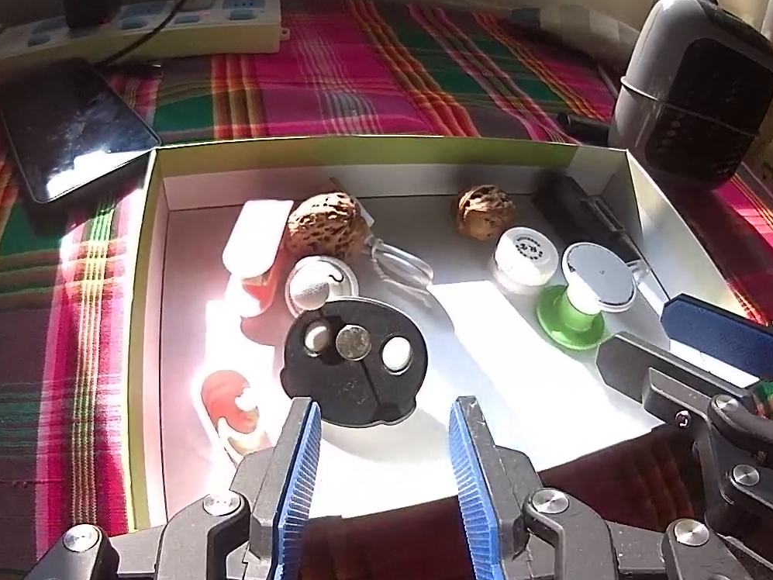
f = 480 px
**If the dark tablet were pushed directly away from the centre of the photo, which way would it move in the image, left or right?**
left

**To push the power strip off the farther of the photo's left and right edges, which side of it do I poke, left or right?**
left

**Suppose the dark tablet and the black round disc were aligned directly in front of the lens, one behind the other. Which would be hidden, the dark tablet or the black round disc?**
the dark tablet

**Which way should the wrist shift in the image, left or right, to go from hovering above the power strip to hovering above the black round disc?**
right

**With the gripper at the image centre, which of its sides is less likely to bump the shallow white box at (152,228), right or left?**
right

